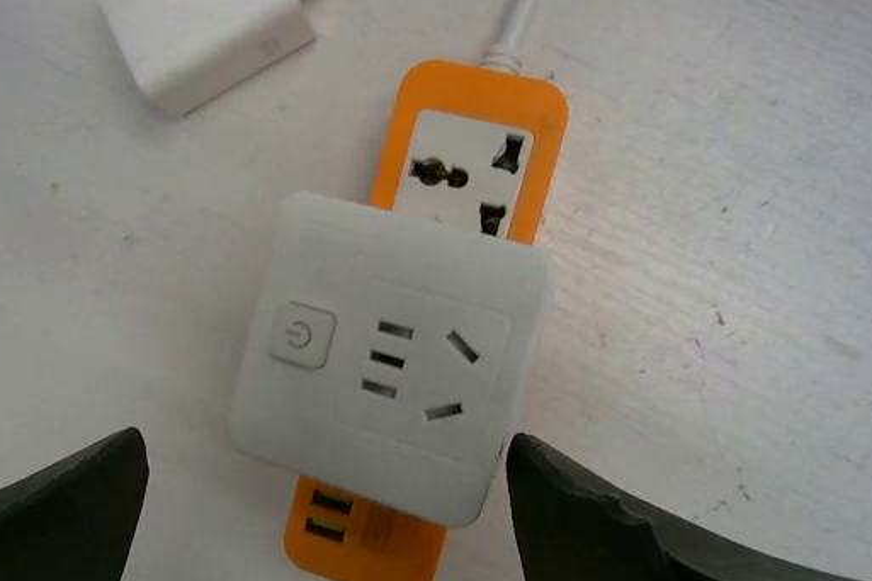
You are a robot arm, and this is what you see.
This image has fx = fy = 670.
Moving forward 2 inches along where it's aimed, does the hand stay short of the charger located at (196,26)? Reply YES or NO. YES
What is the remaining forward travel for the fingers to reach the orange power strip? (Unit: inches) Around 0.4 inches forward.
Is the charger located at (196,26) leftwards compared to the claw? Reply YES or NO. YES
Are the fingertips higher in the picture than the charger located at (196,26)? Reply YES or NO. NO.
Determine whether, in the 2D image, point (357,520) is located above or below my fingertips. Point (357,520) appears below the fingertips in the 2D image.
